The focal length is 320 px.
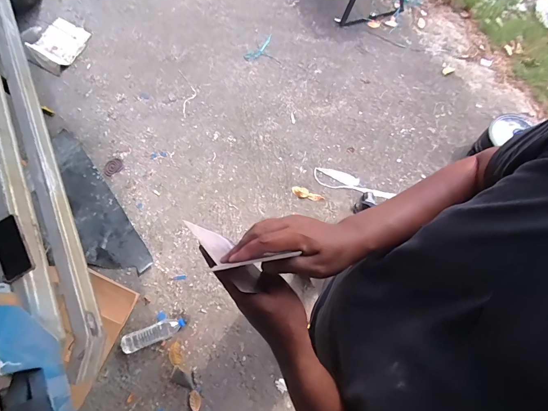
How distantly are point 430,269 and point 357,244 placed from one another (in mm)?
98

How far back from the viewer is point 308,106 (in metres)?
1.823

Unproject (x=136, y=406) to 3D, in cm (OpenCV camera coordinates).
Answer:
(-60.3, 88.0, 133.0)

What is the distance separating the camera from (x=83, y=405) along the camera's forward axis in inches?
52.06

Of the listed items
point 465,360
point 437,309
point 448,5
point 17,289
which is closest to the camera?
point 465,360

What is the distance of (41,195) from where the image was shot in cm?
102.4

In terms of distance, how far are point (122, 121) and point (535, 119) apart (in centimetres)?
219.5

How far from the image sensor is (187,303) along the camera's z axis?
1.462 meters

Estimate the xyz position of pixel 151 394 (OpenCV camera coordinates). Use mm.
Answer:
(-540, 831, 1345)

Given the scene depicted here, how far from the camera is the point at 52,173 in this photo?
1.122 m

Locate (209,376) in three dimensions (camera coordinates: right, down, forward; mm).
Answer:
(-287, 756, 1356)

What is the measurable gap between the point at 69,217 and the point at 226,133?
92.3 cm

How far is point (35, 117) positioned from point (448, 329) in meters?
1.510

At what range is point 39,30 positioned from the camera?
1.997 meters

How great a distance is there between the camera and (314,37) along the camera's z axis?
203.1 cm

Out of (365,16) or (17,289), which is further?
(365,16)

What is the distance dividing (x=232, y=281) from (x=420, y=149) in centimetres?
164.2

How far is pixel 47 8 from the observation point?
6.740 ft

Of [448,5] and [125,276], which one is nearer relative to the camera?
[125,276]

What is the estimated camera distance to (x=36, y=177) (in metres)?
1.038

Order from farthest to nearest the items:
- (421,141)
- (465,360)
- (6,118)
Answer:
(421,141)
(6,118)
(465,360)

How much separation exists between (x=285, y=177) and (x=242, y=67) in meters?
0.749
